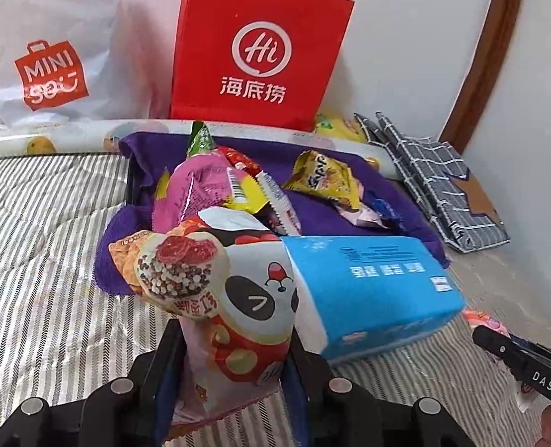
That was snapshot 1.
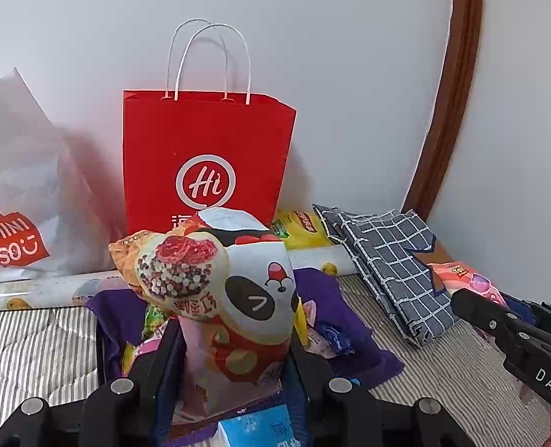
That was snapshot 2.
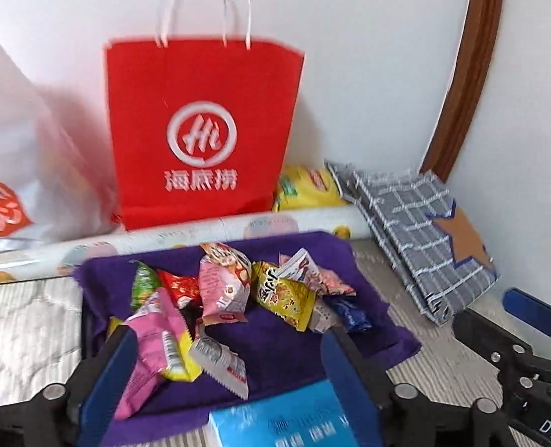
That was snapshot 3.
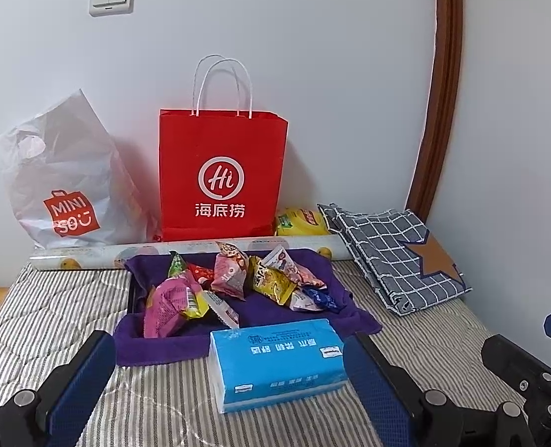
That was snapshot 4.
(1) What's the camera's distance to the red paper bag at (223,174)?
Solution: 550 millimeters.
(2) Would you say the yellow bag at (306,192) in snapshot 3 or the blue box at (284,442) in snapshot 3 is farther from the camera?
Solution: The yellow bag.
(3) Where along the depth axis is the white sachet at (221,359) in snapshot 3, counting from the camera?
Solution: 233 millimeters.
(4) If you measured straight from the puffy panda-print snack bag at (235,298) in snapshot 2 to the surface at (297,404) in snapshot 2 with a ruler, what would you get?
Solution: 36 millimeters.
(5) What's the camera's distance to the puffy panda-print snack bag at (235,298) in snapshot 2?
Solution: 84 millimeters.
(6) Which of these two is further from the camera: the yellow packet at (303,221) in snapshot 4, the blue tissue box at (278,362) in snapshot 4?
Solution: The yellow packet.
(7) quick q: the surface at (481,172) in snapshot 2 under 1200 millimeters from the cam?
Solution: Yep.
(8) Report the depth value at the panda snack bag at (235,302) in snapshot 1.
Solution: 82 millimeters.
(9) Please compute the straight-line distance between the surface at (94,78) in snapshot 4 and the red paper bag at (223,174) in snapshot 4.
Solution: 333 millimeters.
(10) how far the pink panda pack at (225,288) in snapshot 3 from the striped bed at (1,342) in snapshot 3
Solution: 278 millimeters.
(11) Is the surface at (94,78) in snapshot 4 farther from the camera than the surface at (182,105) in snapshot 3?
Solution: Yep.
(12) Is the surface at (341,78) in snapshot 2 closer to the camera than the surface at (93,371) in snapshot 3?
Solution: Nope.
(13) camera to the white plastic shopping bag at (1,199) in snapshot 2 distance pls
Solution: 249 millimeters.
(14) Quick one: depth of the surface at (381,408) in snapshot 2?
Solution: 70 millimeters.
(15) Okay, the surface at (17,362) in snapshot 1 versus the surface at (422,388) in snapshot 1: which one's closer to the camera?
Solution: The surface at (17,362) in snapshot 1.
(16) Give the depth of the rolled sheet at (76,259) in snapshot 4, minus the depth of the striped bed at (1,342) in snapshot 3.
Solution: 232 millimeters.
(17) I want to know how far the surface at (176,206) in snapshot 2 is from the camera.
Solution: 415 millimeters.
